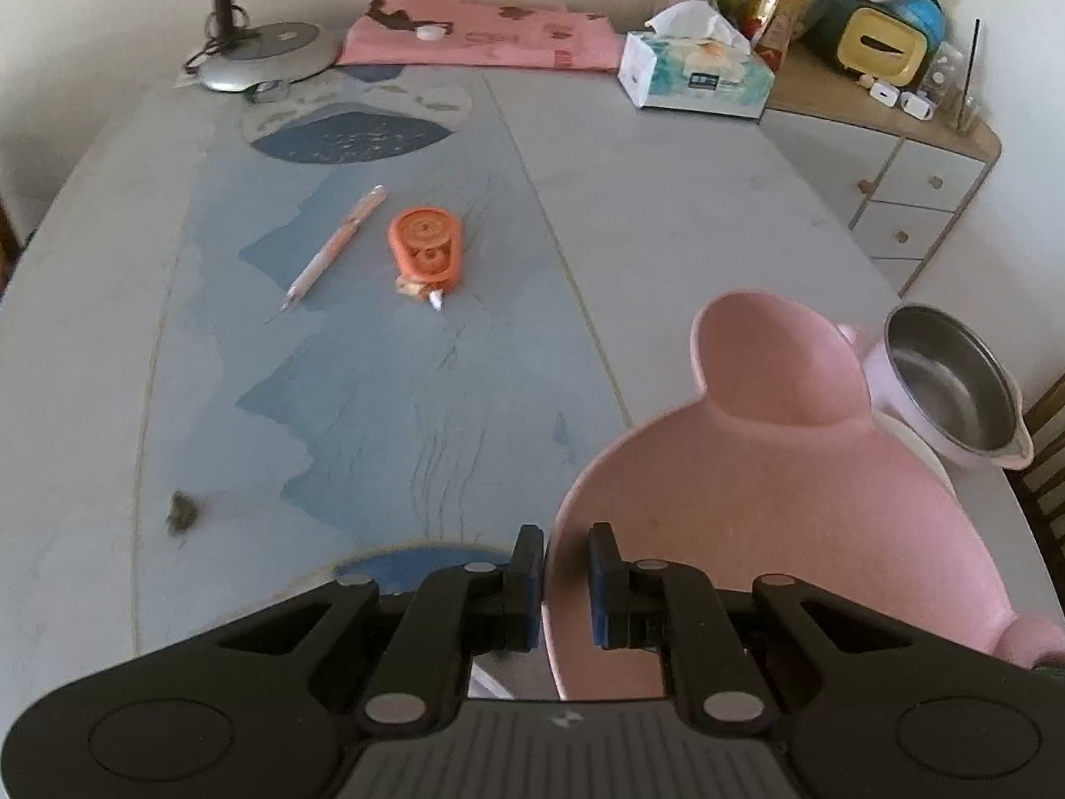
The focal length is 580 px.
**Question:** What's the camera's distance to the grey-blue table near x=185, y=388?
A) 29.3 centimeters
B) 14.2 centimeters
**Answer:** A

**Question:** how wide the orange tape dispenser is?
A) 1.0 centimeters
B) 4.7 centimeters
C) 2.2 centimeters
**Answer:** B

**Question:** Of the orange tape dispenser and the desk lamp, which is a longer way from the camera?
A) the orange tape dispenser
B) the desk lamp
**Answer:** B

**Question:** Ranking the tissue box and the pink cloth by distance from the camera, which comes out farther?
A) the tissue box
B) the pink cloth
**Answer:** B

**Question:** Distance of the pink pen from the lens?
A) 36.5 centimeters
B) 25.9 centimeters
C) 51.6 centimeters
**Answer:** A

